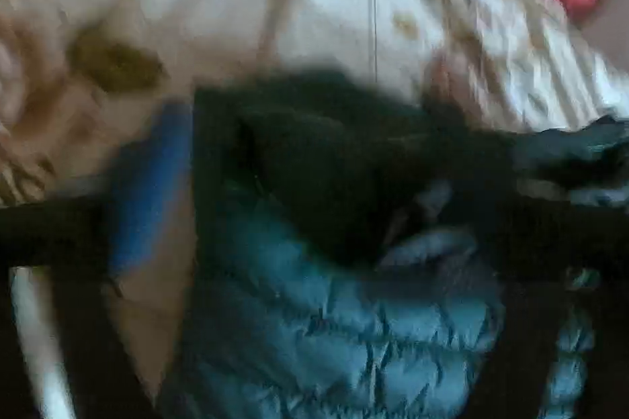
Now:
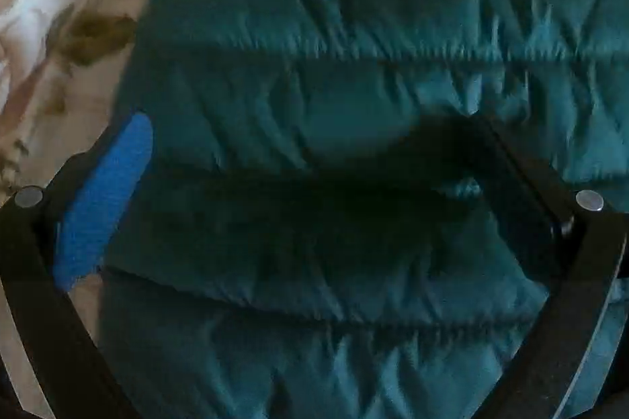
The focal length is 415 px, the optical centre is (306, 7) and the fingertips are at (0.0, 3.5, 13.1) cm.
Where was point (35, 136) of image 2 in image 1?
[59, 156]
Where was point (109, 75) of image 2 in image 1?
[136, 116]
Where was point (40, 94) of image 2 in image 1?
[64, 112]
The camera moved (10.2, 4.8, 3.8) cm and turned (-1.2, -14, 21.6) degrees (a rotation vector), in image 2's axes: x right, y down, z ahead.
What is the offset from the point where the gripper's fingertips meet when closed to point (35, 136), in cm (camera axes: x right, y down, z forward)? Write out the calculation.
In image 1: (59, 156)
Lens distortion: too large to triangulate
Depth by eye ~ 19.0 cm
Right of the camera ~ -15.4 cm
Down from the camera ~ 7.3 cm
From the fingertips = (right, down, depth) - fingertips = (-15.4, 7.3, 19.0) - (0.0, 3.5, 13.1) = (-15.4, 3.8, 5.9) cm
Between the fingers? no
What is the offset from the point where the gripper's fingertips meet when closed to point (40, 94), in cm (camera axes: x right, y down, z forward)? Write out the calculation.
In image 1: (64, 112)
Lens distortion: too large to triangulate
Depth by eye ~ 20.6 cm
Right of the camera ~ -15.8 cm
Down from the camera ~ 5.2 cm
From the fingertips = (right, down, depth) - fingertips = (-15.8, 5.2, 20.6) - (0.0, 3.5, 13.1) = (-15.8, 1.7, 7.5) cm
Between the fingers? no
